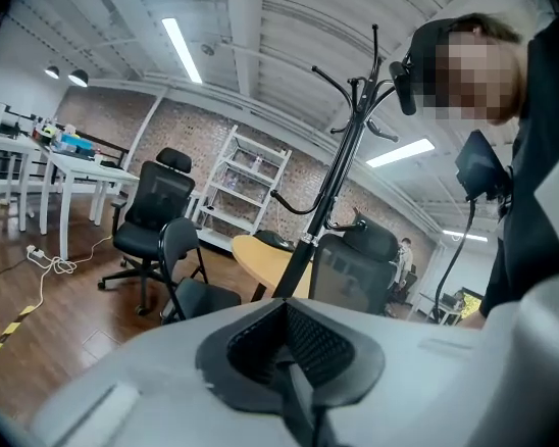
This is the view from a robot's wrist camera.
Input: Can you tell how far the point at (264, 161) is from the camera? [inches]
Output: Estimated at 108in.
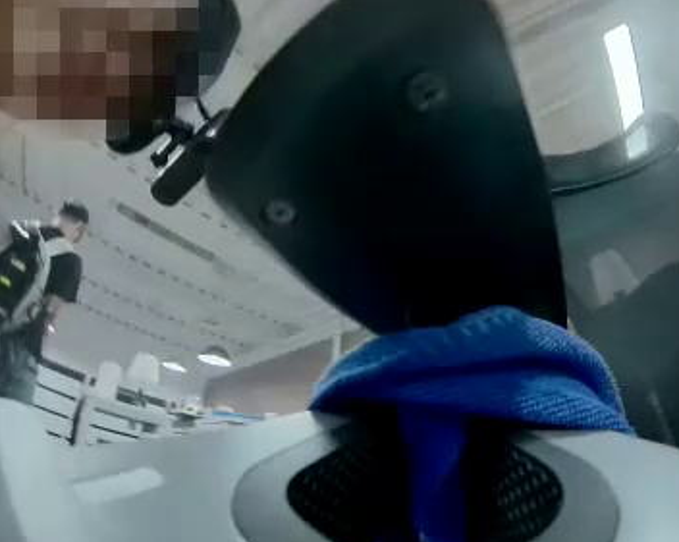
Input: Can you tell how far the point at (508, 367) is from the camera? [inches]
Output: Estimated at 3in.
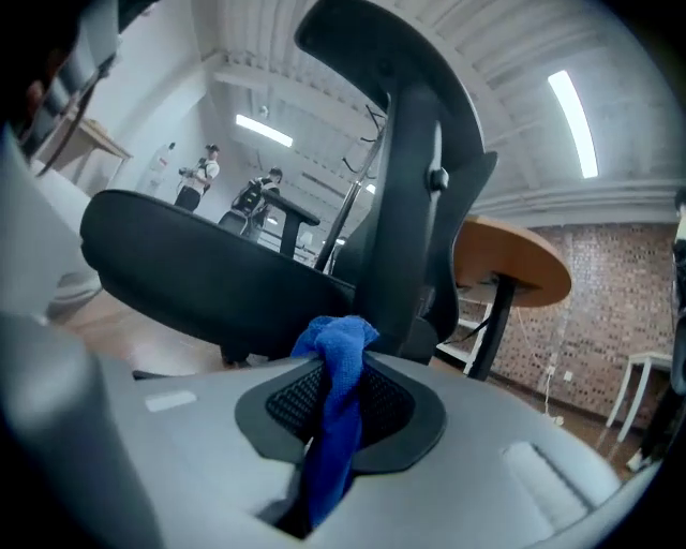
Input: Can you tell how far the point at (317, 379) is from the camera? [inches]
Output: Estimated at 3in.
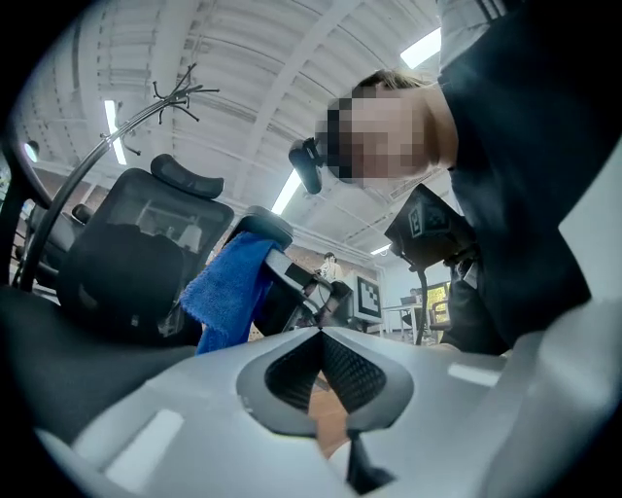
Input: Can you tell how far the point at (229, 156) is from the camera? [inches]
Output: Estimated at 79in.
